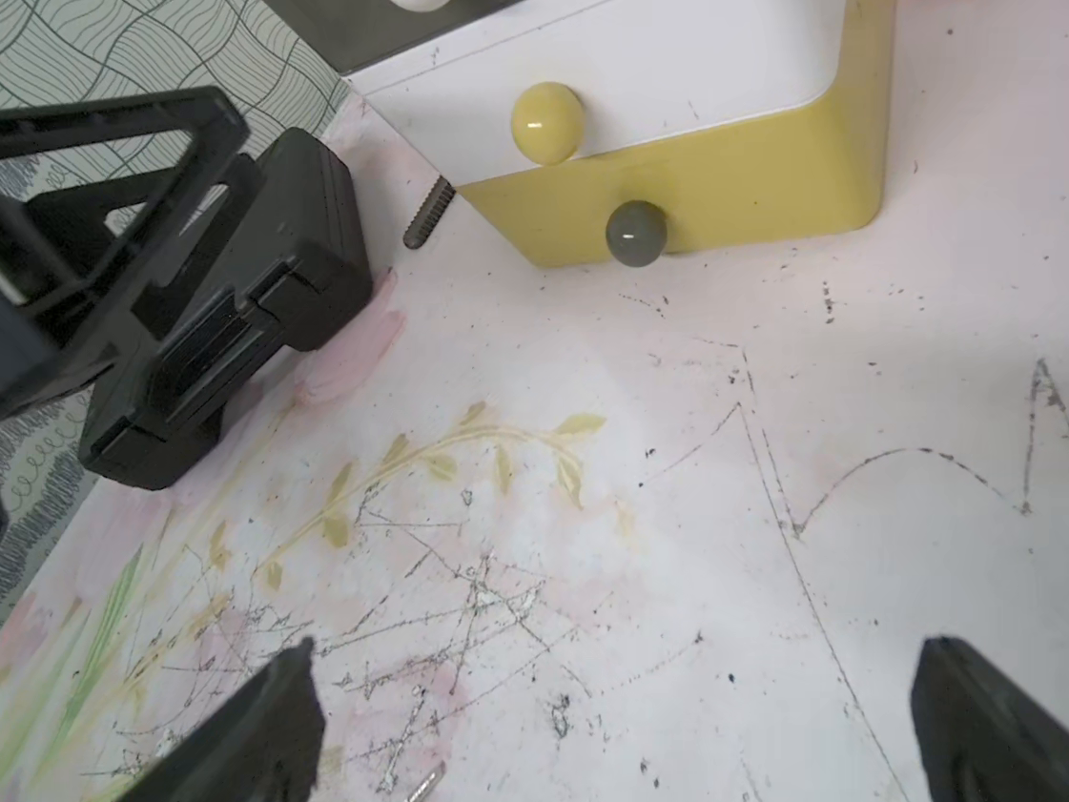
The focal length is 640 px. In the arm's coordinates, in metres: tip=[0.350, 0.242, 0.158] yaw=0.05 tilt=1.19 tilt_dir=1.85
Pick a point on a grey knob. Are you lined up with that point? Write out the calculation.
Grey knob: at (637, 222)
Where the gripper would land if lowered vertically: (850, 766)
Error right in the picture ≈ -0.041 m
Error up in the picture ≈ 0.188 m
Picture right, in the arm's axes = (cos(yaw), sin(yaw)) = (cos(0.05), sin(0.05)) = (0.999, 0.050)
Picture up, in the arm's axes = (-sin(yaw), cos(yaw)) = (-0.050, 0.999)
Move = error right * picture right + error up * picture up = -0.041 * (0.999, 0.050) + 0.188 * (-0.050, 0.999) = (-0.050, 0.186) m
Target = tip + move = (0.350, 0.242) + (-0.050, 0.186) = (0.300, 0.428) m
Length of the move = sqrt((-0.050)^2 + 0.186^2) = 0.193 m
Lined up (within 0.02 m)? 0.193 >= 0.02, so no
